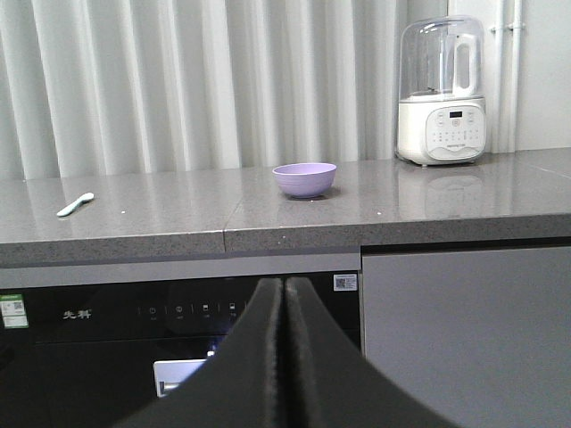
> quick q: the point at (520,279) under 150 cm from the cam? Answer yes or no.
yes
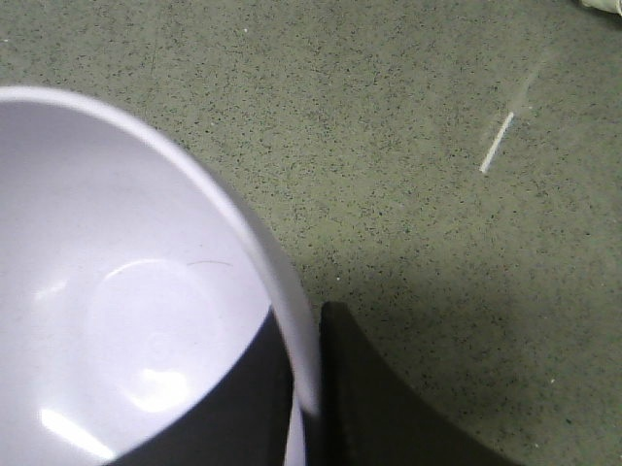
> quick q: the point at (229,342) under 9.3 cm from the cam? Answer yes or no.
no
